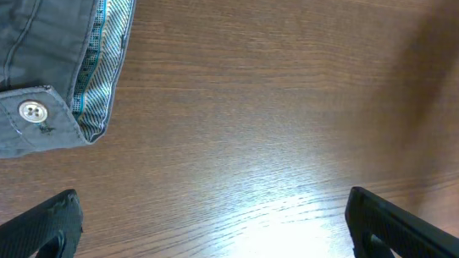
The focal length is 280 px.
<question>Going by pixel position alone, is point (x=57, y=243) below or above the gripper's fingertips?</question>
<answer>Below.</answer>
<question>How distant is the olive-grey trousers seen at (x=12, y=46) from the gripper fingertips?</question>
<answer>0.155 m.</answer>
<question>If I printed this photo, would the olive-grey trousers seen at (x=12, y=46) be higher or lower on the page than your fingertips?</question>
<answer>Higher.</answer>
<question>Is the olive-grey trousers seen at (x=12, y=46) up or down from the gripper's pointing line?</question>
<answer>Up.</answer>
